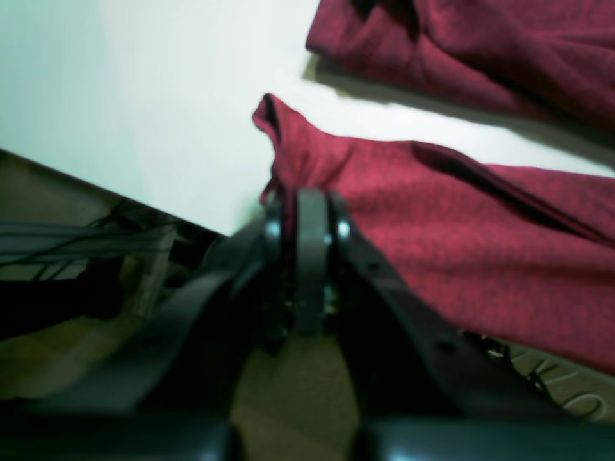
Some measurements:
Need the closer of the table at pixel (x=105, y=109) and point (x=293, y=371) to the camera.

The table at pixel (x=105, y=109).

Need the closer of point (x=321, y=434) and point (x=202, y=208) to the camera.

Point (x=202, y=208).

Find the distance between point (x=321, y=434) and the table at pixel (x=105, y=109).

92.4 cm.

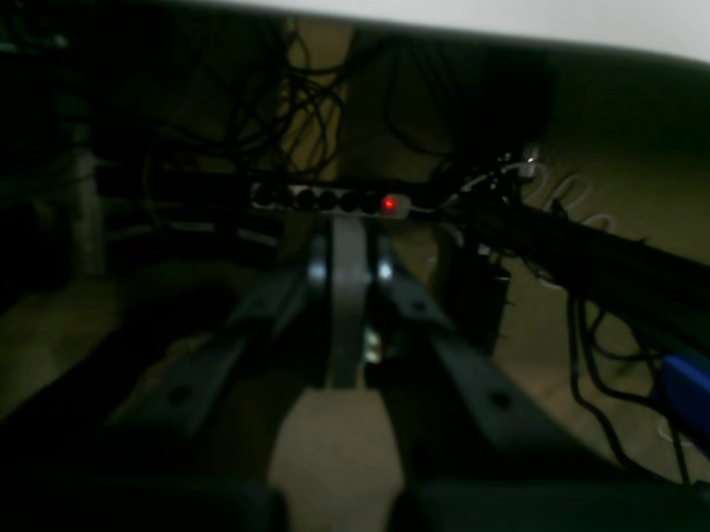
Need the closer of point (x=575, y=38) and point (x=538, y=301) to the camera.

Point (x=575, y=38).

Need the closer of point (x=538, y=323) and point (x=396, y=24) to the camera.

Point (x=396, y=24).

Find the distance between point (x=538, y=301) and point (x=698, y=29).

37.9 cm.

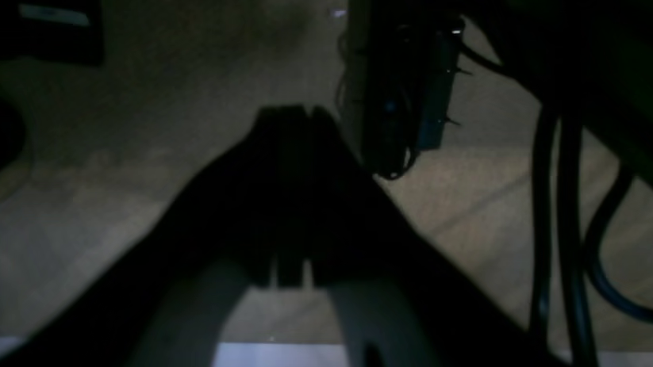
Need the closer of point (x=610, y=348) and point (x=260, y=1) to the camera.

Point (x=260, y=1).

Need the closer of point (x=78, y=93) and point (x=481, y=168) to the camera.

Point (x=78, y=93).

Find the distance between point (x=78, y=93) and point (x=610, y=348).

129.7 cm.

